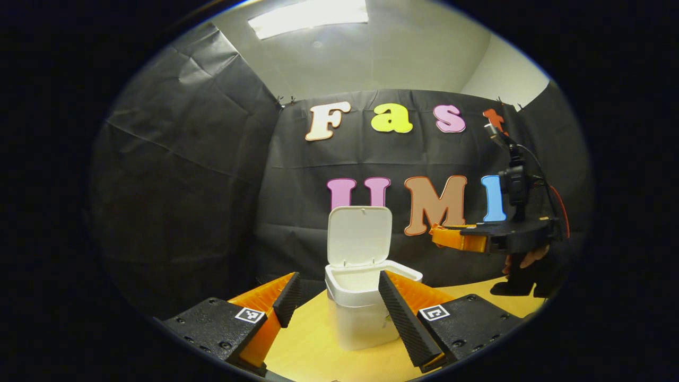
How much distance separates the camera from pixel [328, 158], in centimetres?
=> 87.4
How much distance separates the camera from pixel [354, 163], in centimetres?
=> 83.6
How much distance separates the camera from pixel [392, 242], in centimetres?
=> 74.0
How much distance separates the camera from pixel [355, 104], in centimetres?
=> 90.2
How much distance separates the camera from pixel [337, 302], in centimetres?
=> 30.0
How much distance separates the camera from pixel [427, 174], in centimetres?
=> 72.1
